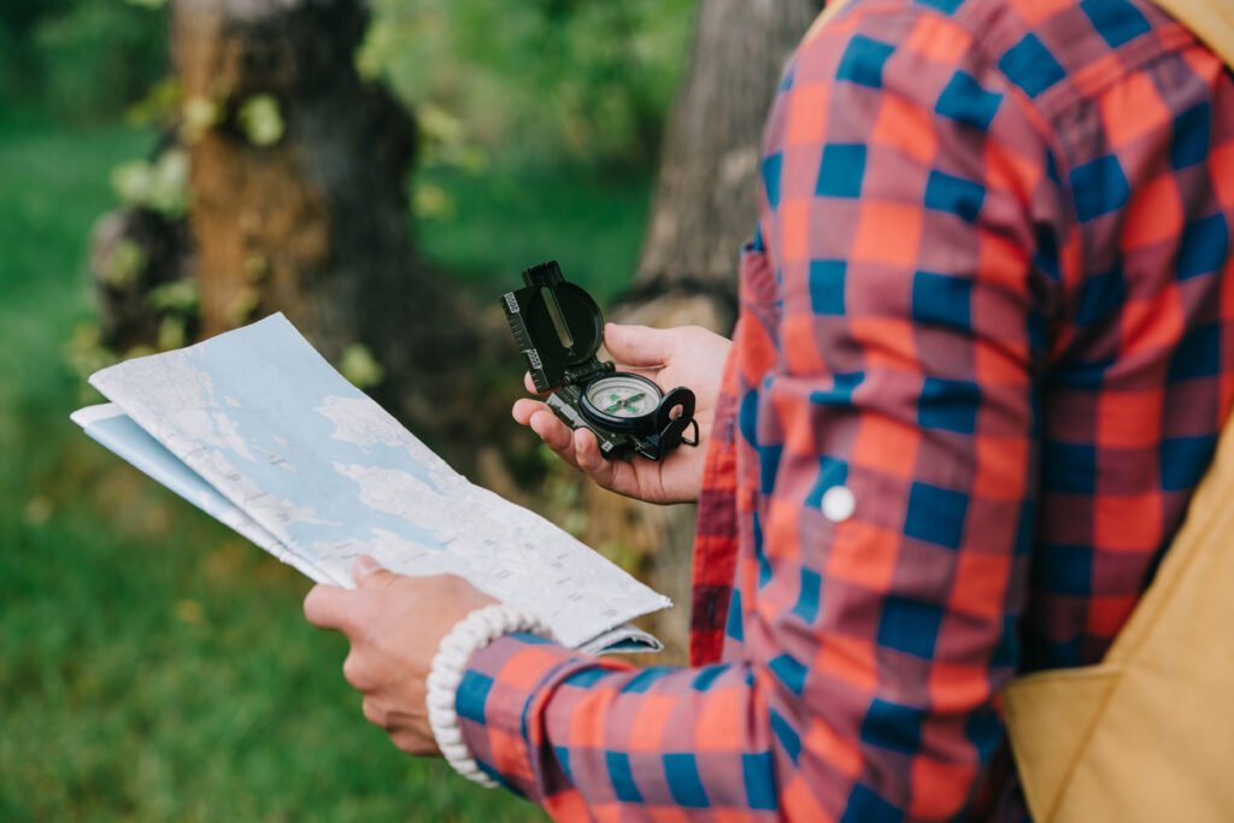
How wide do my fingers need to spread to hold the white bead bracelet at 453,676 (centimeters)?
About 6.9 cm
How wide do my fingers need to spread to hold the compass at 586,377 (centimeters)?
About 5.2 cm
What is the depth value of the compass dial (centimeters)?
About 104.0 cm
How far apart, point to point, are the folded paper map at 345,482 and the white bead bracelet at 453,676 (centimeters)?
About 16.5 cm
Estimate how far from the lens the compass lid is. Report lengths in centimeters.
About 109.1 cm
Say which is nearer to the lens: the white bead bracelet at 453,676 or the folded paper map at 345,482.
The white bead bracelet
